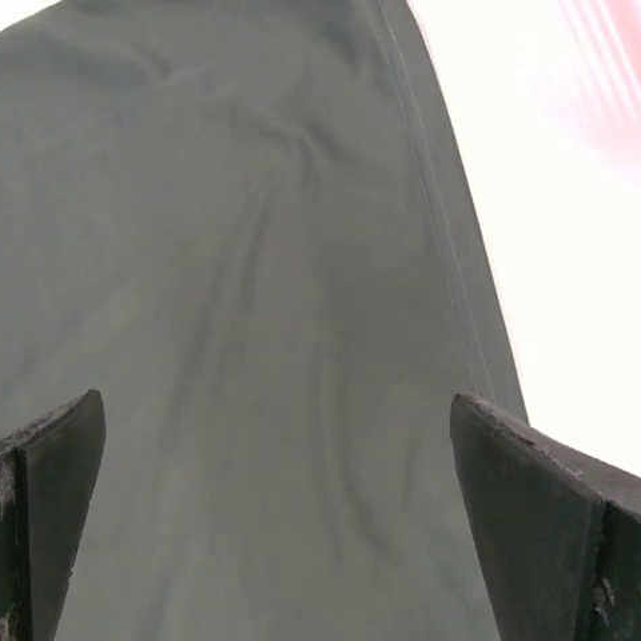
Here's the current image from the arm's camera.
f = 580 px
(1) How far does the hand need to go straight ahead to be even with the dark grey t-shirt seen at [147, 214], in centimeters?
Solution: 18.0 centimeters
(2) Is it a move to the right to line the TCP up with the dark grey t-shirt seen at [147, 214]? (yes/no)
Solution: no
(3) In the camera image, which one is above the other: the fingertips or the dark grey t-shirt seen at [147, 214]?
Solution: the dark grey t-shirt seen at [147, 214]
